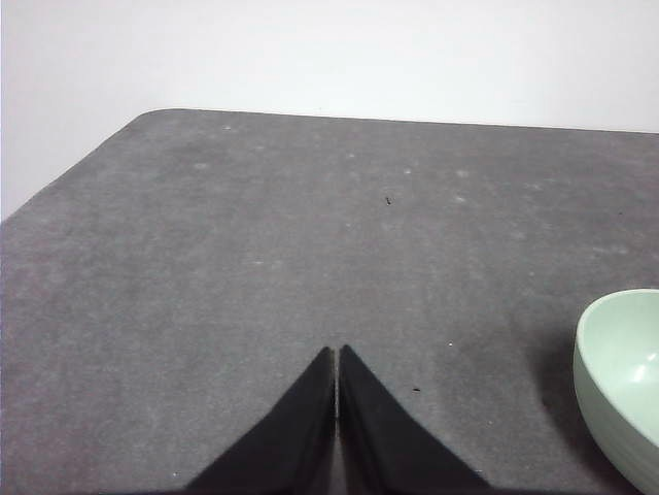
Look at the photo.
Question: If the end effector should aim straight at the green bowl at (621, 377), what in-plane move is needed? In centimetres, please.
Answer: right: 16.6 cm, down: 9.8 cm

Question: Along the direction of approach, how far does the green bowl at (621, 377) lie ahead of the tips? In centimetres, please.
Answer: approximately 12.8 cm

